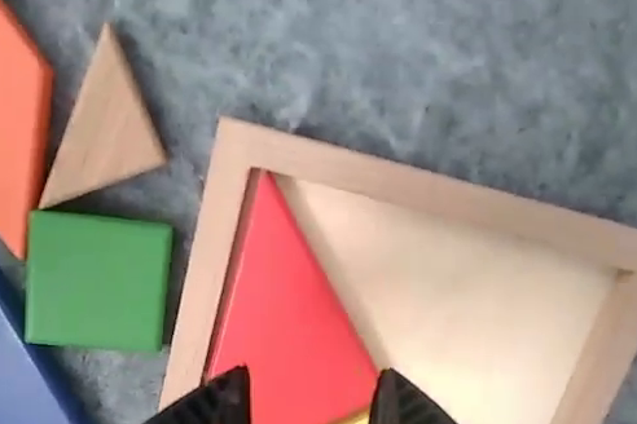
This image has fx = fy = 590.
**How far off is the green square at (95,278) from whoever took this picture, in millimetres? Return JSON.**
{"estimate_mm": 157}

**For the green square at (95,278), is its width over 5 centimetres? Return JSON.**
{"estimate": false}

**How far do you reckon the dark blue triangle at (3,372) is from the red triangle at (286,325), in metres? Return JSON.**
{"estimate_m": 0.081}

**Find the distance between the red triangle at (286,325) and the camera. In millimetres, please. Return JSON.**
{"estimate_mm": 160}

